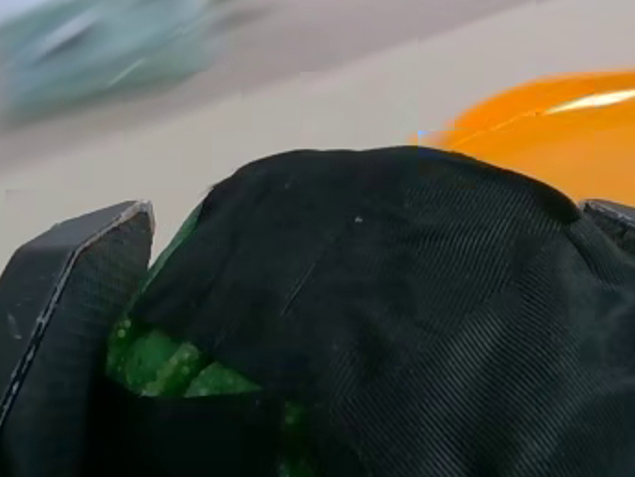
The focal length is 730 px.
What is the true 3D distance from pixel (525, 203) to the dark green-black lumpy ball near (411, 347)?

2.5cm.

Can you tell how far the dark green-black lumpy ball near (411, 347) is from the camera?

6.4cm.

What distance is pixel (188, 293) from the camera at?

7.4cm.

